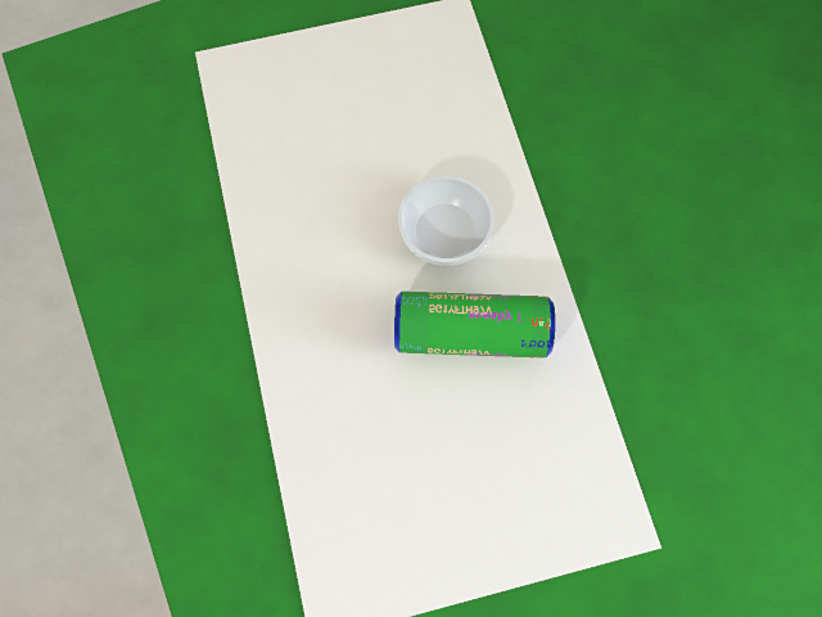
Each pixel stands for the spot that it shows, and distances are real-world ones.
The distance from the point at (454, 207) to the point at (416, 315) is 14.0cm.
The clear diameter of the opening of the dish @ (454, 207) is 8.0cm.
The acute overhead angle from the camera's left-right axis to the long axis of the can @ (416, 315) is 2 degrees.
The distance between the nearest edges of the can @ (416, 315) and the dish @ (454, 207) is 3.0cm.
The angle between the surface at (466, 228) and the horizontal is 0 degrees.
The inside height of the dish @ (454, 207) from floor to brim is 2.5cm.
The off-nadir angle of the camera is 21 degrees.
